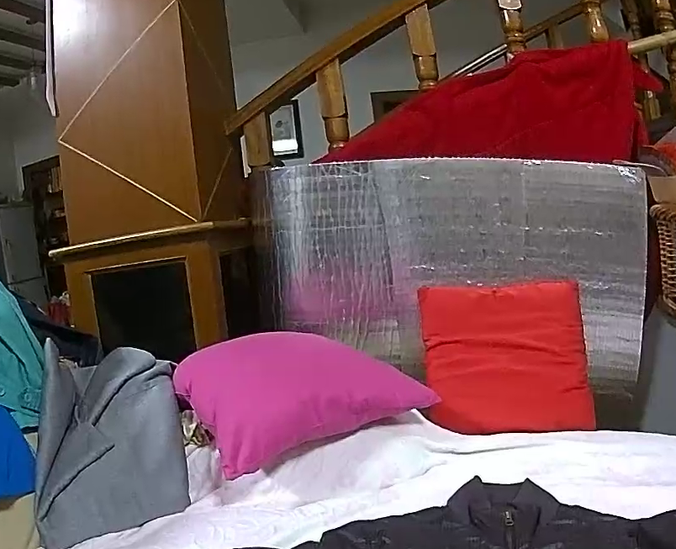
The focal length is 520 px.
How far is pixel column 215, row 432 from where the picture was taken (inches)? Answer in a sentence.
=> The range from the camera to pixel column 215, row 432 is 30 in.
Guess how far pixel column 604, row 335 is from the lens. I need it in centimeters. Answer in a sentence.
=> The distance from the camera to pixel column 604, row 335 is 121 cm.
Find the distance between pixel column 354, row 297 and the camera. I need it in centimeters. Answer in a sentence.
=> Pixel column 354, row 297 lies at roughly 133 cm from the camera.
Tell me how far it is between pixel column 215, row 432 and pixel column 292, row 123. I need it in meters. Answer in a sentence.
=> The 3D distance between pixel column 215, row 432 and pixel column 292, row 123 comes to 4.40 m.
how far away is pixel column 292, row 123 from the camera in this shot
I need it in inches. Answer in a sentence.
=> The camera is separated from pixel column 292, row 123 by 190 in.
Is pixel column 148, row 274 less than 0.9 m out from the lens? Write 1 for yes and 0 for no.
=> 0
